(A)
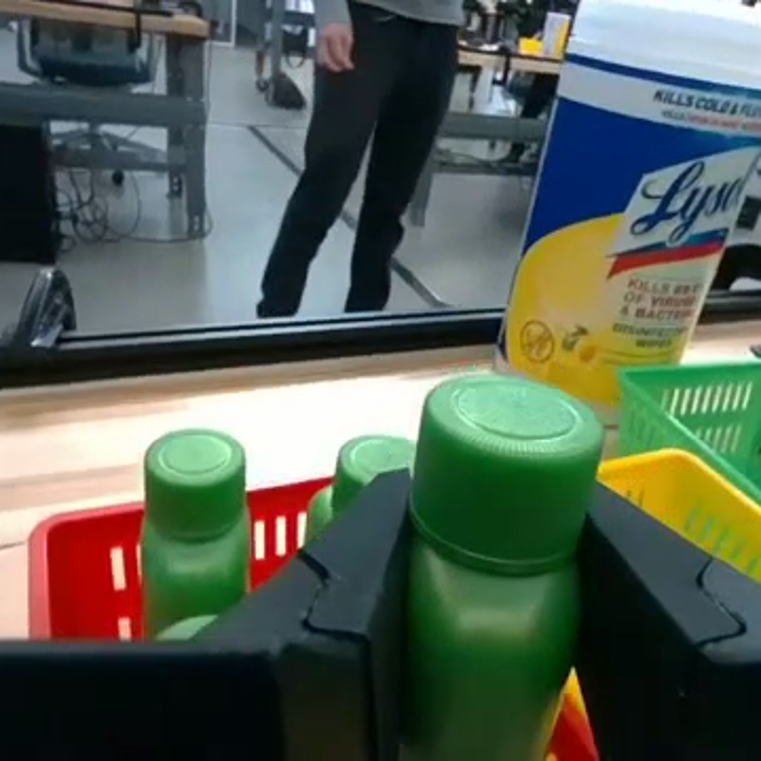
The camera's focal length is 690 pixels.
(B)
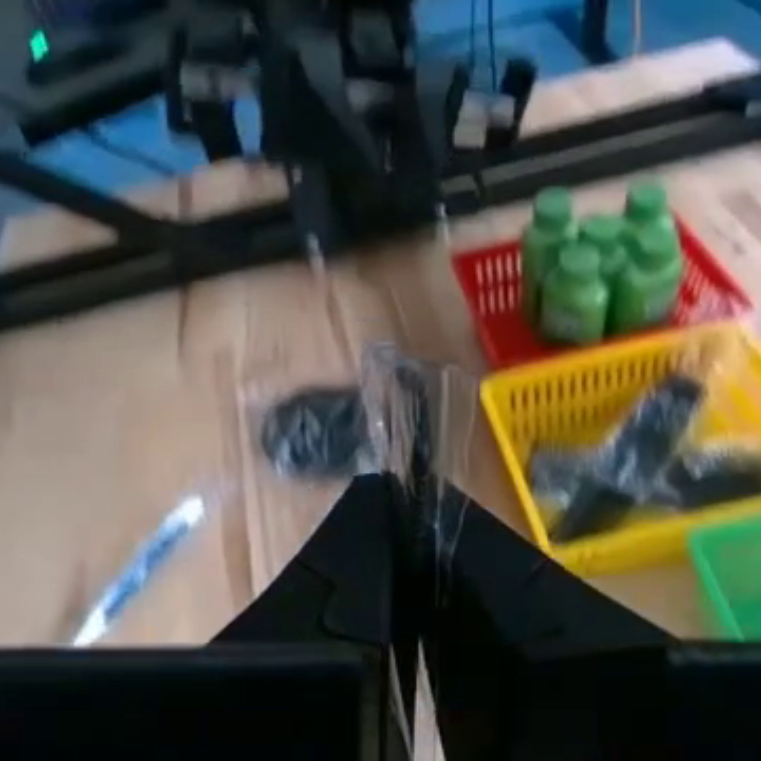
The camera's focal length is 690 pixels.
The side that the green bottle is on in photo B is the right.
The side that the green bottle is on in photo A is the left.
